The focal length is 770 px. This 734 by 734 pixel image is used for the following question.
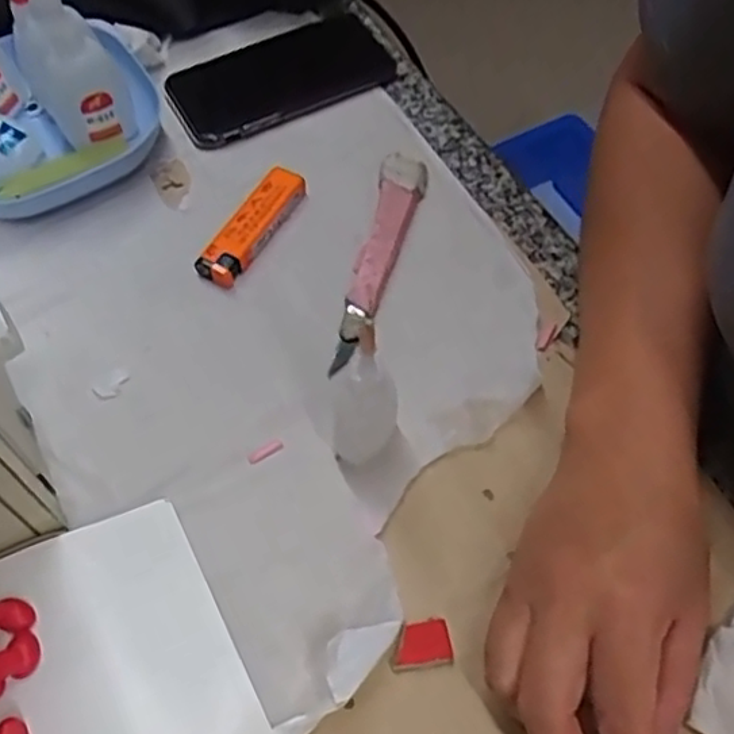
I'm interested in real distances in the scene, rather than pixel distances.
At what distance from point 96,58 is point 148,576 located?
0.952 feet

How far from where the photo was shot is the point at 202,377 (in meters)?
0.389

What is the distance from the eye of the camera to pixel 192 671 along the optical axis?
1.010 ft

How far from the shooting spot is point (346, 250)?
43.6cm

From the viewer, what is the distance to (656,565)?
0.934ft

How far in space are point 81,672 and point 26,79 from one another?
370mm

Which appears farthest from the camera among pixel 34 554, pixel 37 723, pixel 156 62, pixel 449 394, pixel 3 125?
pixel 156 62

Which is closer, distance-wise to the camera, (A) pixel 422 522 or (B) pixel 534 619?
(B) pixel 534 619

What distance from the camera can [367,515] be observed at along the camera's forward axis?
34.9 cm

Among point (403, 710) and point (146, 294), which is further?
point (146, 294)

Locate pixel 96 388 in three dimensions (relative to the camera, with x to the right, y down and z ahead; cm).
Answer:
(-13.7, 1.1, 38.3)

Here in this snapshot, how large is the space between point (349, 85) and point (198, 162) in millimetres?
111

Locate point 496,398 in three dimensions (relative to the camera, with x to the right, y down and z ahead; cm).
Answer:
(6.3, 1.5, 37.9)

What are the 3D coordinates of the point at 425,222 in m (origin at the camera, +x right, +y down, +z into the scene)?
(0.032, -0.081, 0.444)

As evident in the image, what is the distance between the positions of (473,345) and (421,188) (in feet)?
0.342

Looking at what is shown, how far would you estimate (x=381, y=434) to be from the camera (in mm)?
371

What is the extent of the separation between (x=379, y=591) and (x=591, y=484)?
0.100 metres

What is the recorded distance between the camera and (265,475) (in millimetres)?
360

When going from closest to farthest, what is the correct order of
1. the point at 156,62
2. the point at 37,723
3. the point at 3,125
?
the point at 37,723
the point at 3,125
the point at 156,62

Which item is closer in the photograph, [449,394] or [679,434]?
[679,434]

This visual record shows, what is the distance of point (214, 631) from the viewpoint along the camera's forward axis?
319 mm

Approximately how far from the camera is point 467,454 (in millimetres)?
366

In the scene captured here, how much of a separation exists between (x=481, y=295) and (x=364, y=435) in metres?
0.107
